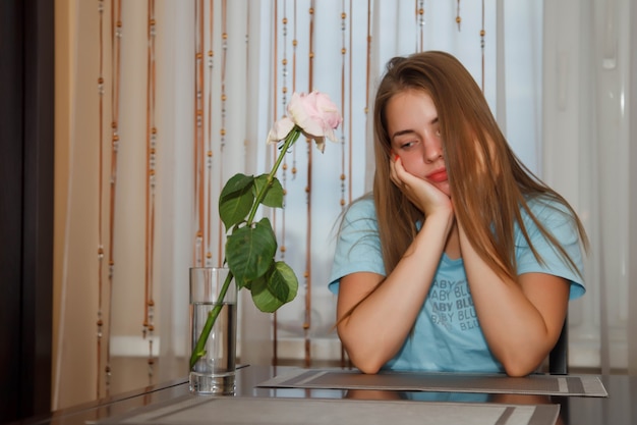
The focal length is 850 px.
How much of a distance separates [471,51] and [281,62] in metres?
0.55

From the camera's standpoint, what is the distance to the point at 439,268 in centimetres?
166

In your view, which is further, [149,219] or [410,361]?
[149,219]

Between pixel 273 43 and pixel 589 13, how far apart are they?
35.3 inches

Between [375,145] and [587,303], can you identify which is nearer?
[375,145]

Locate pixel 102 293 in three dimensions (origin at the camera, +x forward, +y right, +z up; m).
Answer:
(2.58, -0.66, -0.24)

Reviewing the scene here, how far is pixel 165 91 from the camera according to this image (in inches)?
99.3

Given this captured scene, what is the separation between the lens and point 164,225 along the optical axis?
2520 millimetres

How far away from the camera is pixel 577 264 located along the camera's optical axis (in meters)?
1.60

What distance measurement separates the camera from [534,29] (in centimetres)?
240

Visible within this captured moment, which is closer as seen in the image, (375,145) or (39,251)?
(375,145)

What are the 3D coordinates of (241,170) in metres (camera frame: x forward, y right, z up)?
(2.50, -0.23, 0.12)

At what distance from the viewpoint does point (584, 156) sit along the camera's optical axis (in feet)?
7.67

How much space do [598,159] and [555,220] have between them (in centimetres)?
76

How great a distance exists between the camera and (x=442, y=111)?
158 cm

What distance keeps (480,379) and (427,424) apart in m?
0.45

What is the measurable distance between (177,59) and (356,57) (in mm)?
531

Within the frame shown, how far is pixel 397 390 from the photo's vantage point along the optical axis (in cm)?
109

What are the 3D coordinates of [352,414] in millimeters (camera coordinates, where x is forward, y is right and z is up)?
(864, 35, -205)

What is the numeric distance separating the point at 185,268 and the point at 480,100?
1196mm

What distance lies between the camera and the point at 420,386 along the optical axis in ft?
3.68
